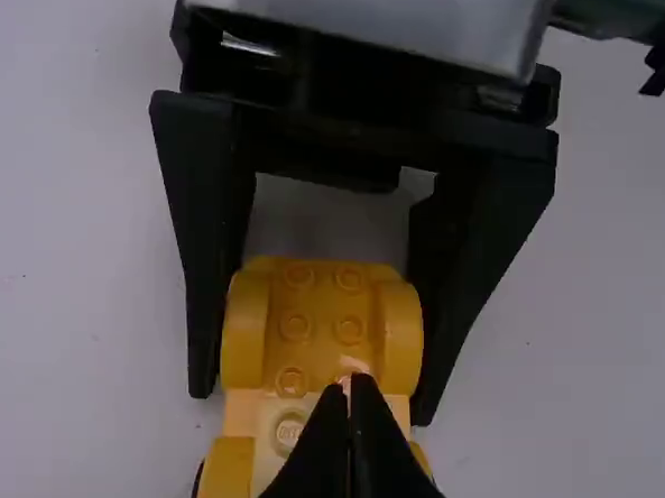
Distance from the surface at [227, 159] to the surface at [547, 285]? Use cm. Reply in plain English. 13.4 centimeters
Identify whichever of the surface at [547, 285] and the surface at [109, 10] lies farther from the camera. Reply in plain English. The more distant is the surface at [109, 10].
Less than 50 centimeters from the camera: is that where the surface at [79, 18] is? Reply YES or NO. YES
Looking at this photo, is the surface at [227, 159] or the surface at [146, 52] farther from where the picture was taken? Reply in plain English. It would be the surface at [146, 52].
